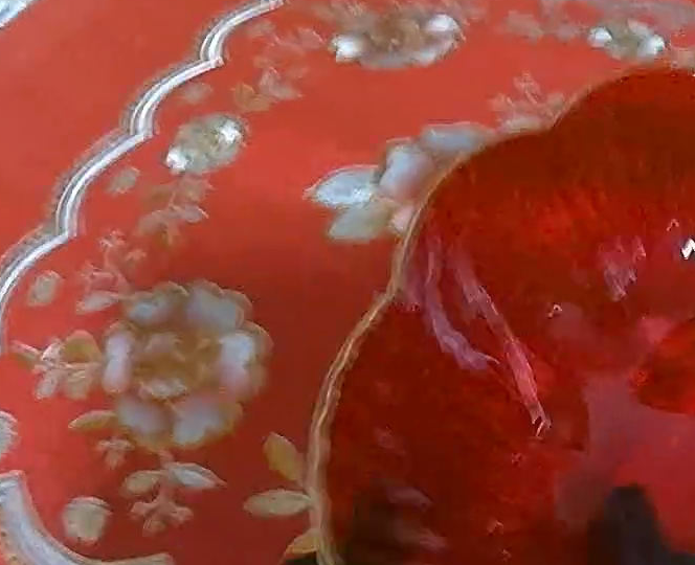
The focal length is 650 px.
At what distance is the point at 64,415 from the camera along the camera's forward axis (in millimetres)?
152

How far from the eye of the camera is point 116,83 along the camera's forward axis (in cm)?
24.0

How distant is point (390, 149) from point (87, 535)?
0.431 feet

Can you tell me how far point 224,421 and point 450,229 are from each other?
69mm

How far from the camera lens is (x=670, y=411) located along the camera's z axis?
0.124m

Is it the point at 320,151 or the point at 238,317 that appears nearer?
the point at 238,317

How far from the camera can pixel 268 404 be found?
14.4cm

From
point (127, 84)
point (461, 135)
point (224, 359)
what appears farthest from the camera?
point (127, 84)

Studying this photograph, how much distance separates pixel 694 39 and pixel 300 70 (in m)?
0.145

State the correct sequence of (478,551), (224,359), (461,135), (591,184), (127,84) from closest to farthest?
(478,551) < (591,184) < (224,359) < (461,135) < (127,84)

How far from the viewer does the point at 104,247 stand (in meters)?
0.184

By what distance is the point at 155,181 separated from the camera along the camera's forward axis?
0.197 m

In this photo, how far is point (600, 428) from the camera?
12.4 centimetres

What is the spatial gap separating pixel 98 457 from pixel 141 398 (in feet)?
0.059

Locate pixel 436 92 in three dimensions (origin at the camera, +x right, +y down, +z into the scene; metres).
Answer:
(0.027, -0.061, 0.200)

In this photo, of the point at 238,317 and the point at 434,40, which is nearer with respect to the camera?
the point at 238,317

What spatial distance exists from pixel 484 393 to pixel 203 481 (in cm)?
6.5

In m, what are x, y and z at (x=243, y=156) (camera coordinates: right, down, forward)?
(-0.033, -0.039, 0.196)

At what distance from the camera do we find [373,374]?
0.096m

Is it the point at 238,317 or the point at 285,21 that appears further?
the point at 285,21

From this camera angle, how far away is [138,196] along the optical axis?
0.638 ft

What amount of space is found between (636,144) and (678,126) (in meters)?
0.011

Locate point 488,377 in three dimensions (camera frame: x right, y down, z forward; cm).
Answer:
(2.6, 1.7, 11.5)
